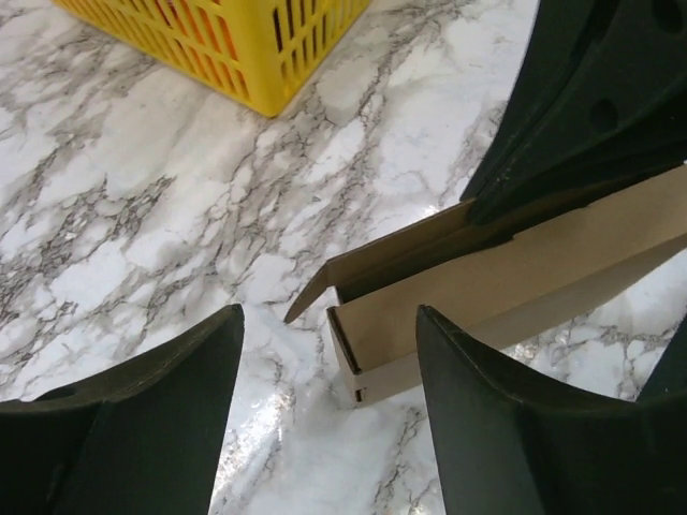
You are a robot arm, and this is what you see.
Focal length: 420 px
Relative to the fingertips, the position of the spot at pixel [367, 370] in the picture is lower.
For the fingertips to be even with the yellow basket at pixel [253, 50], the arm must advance 20.4 centimeters.
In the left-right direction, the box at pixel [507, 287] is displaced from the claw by 7.7 centimeters right.
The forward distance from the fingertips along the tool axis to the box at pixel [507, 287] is 2.8 centimeters.
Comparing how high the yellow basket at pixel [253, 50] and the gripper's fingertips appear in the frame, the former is higher.
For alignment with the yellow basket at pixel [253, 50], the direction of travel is left.
